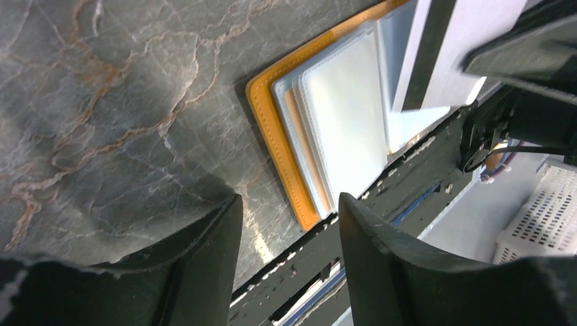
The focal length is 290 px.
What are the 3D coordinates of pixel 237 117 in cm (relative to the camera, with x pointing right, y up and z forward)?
(-2.5, 2.1, 13.5)

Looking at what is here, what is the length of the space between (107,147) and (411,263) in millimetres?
107

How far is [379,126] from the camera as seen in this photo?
0.184 metres

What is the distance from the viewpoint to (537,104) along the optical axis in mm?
307

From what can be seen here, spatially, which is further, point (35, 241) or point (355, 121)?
point (355, 121)

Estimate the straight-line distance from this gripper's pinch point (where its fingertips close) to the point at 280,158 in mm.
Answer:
22

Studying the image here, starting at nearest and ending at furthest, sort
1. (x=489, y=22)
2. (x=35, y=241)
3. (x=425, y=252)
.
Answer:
(x=425, y=252)
(x=35, y=241)
(x=489, y=22)

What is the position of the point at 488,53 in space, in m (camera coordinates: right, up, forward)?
(0.104, 0.059, 0.155)

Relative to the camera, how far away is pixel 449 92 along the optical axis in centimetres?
17.9

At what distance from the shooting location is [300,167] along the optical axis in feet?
0.521

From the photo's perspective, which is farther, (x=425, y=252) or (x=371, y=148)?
(x=371, y=148)

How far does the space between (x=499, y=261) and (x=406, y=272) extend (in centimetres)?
70.7

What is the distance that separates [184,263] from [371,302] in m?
0.056

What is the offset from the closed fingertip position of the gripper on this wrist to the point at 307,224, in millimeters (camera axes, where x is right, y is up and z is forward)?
(11, -20, 36)

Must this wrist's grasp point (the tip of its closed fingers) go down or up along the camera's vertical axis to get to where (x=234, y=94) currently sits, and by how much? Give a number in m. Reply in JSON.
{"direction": "up", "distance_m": 0.049}

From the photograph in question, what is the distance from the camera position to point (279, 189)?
0.553ft

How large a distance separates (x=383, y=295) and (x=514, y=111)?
0.342 meters

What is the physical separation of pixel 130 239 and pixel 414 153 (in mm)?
219

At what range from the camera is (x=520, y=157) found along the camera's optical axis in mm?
474

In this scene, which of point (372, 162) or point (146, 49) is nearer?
point (146, 49)

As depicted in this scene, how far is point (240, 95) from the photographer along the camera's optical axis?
132mm

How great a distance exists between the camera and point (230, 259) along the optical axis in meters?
0.118

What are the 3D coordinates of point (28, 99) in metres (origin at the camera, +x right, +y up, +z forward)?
(-0.081, 0.020, 0.089)

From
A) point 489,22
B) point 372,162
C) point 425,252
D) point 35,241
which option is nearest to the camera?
point 425,252

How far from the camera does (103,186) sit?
0.111 meters

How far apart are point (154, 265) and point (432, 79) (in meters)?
0.170

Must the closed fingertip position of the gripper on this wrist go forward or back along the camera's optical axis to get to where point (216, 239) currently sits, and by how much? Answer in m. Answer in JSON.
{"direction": "back", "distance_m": 0.053}
